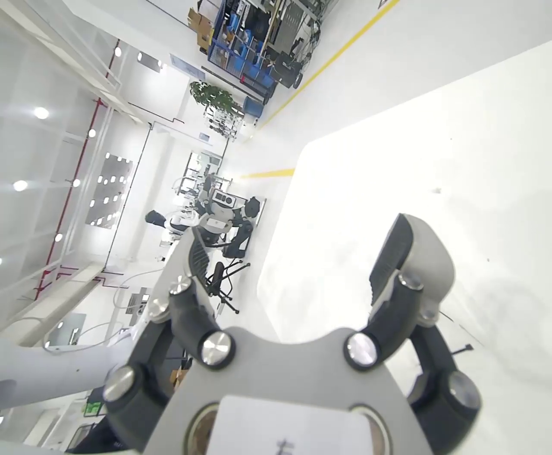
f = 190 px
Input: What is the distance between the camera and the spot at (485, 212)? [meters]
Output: 0.22 meters
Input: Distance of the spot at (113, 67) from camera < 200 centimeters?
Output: no
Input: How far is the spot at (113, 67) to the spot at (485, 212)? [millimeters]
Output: 7769 millimeters
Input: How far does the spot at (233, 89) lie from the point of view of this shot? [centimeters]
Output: 503 centimeters
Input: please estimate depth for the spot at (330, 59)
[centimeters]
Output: 259 centimeters
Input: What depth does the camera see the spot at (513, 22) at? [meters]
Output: 0.89 meters
